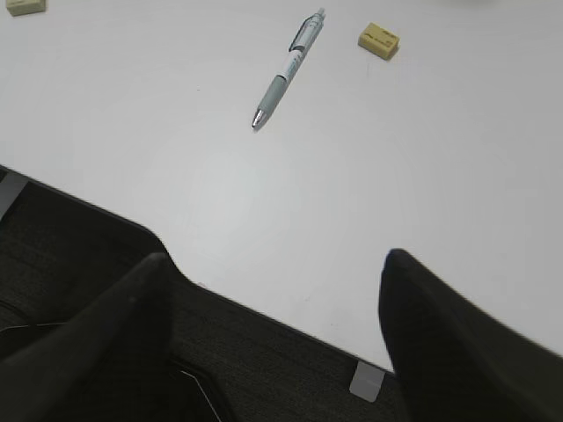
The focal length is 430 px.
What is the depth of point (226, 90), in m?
0.383
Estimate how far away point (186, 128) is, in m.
0.367
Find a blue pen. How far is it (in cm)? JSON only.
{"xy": [286, 72], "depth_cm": 38.3}
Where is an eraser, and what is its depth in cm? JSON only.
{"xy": [378, 40], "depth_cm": 39.7}
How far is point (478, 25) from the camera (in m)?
0.418
